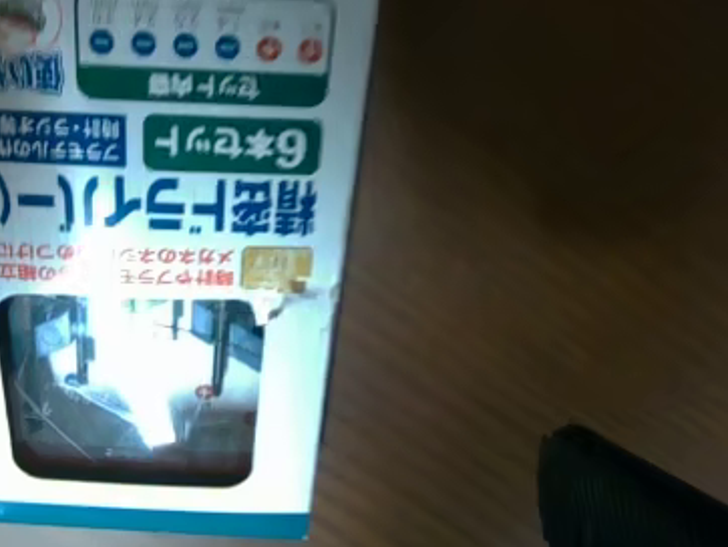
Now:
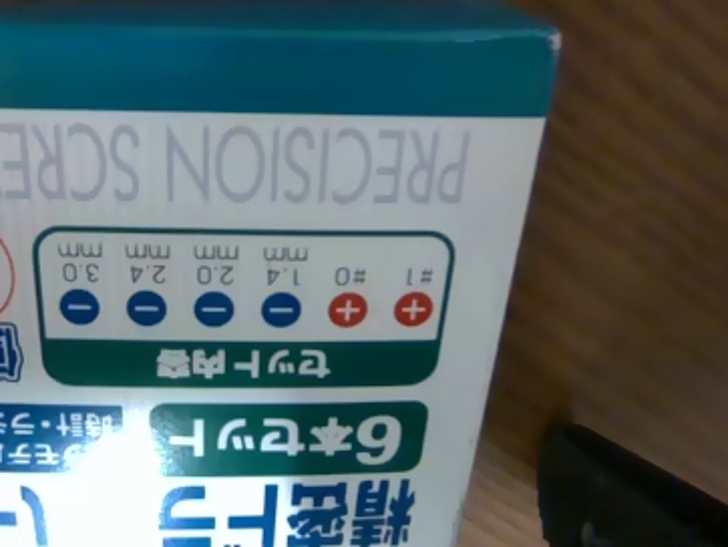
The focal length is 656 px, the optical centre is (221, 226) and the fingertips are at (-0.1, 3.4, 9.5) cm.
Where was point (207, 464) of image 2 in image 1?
[179, 161]
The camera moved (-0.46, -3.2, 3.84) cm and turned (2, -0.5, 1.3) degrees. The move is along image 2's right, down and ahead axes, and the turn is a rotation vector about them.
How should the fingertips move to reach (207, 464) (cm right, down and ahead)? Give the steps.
In image 1: (179, 161)
Lens distortion: small
With the camera's turn undone = (179, 161) rotated by (-2, 0.5, -1.3) degrees = (184, 185)
Parallax in y = 185 - 464 = -279 px
Pixels from centre = 185 - 226 = -41 px
Depth = (focal length · move down - pixels from centre · move ahead) / parallax = (656 · (-3.2) - (-41) · 3.84) / (-279) = (-2099.2 - (-157.44)) / (-279) = -1941.76 / (-279) = 7.0 cm
Right of the camera = (x - centre x) · depth / focal length = (207 - 221) · 7.0 / 656 = -0.1 cm
Down from the camera = (y - centre y) · depth / focal length = (464 - 226) · 7.0 / 656 = 2.5 cm
Offset = (right, down, depth) - fingertips = (-0.1, 2.5, 7.0) - (-0.1, 3.4, 9.5) = (0.0, -0.9, -2.5) cm
Is that point where the fingertips would close? no
